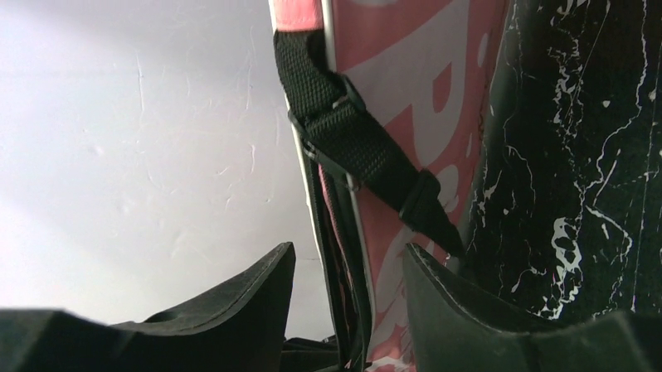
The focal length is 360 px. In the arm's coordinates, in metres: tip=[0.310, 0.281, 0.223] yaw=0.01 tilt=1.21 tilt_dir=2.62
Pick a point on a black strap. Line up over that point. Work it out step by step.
Black strap: at (348, 142)
Where the gripper would land: (647, 188)
Offset right in the image: about 0.006 m (measured in the arm's xy plane; from this camera angle, the point appears left of the landing spot)
Offset up in the image: about 0.046 m
Image right, in the arm's axes = (cos(yaw), sin(yaw)) = (cos(0.01), sin(0.01)) = (1.000, 0.010)
Image up, in the arm's axes = (-sin(yaw), cos(yaw)) = (-0.010, 1.000)
Move = offset right * image right + offset up * image up = 0.006 * (1.000, 0.010) + 0.046 * (-0.010, 1.000) = (0.006, 0.046) m
New position = tip + move = (0.310, 0.281) + (0.006, 0.046) = (0.316, 0.327) m
Distance to move = sqrt(0.006^2 + 0.046^2) = 0.046 m
Lined up to begin with (within 0.02 m)? 0.046 >= 0.02, so no
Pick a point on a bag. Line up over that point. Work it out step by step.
Bag: at (372, 134)
Where the gripper would land: (647, 188)
Offset right in the image: about 0.007 m (measured in the arm's xy plane; from this camera angle, the point appears left of the landing spot)
Offset up in the image: about 0.049 m
Image right, in the arm's axes = (cos(yaw), sin(yaw)) = (cos(0.01), sin(0.01)) = (1.000, 0.010)
Image up, in the arm's axes = (-sin(yaw), cos(yaw)) = (-0.010, 1.000)
Move = offset right * image right + offset up * image up = 0.007 * (1.000, 0.010) + 0.049 * (-0.010, 1.000) = (0.007, 0.049) m
New position = tip + move = (0.310, 0.281) + (0.007, 0.049) = (0.317, 0.330) m
Distance to move = sqrt(0.007^2 + 0.049^2) = 0.049 m
Lined up to begin with (within 0.02 m)? 0.049 >= 0.02, so no
